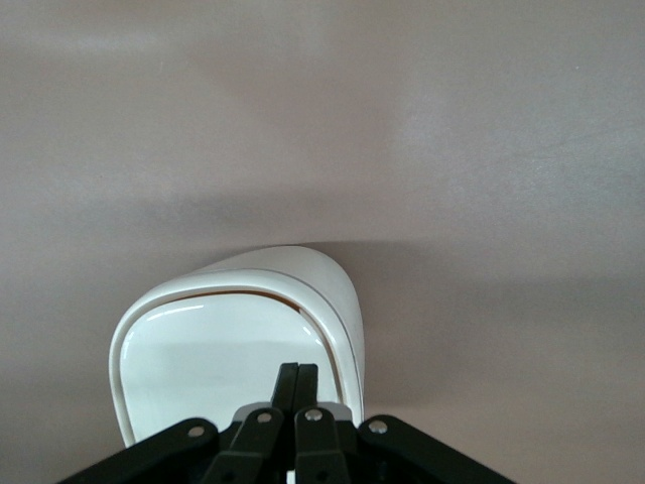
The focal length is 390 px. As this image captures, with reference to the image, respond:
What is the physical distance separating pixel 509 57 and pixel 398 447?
0.290m

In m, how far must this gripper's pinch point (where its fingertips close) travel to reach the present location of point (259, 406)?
0.036

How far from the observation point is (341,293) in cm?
24.8

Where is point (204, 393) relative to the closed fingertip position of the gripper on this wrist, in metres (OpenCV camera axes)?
(-0.054, 0.025, 0.044)

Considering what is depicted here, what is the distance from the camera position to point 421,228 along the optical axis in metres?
0.308

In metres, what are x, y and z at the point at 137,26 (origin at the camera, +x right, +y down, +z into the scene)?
(-0.157, -0.179, 0.318)

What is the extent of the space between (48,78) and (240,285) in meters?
0.295

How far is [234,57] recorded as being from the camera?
311mm

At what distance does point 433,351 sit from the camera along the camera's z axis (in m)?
0.320

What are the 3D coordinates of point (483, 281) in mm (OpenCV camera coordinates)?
(124, 31, 307)

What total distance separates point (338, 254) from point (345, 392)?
0.144 m

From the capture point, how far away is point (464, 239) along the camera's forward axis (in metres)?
0.305

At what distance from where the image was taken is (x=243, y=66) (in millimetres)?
311

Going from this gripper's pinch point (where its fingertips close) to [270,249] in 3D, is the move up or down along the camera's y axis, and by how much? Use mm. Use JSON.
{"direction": "up", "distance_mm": 48}

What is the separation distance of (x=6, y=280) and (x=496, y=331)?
0.448 m

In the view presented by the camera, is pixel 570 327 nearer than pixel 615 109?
No

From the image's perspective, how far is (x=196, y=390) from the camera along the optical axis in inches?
7.86

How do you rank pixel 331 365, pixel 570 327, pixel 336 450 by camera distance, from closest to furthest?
pixel 336 450
pixel 331 365
pixel 570 327

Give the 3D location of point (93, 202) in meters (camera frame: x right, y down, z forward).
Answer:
(-0.209, -0.036, 0.345)

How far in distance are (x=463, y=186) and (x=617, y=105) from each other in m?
0.121

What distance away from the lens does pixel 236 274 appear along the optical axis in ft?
0.652

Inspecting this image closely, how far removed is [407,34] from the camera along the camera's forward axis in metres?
0.291

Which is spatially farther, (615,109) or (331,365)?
(615,109)

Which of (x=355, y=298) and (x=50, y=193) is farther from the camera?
(x=50, y=193)

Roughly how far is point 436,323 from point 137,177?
0.928ft

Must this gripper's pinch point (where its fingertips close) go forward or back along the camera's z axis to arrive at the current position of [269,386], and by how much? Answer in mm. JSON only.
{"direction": "forward", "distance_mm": 39}

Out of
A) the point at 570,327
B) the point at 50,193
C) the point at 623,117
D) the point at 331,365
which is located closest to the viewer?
the point at 331,365
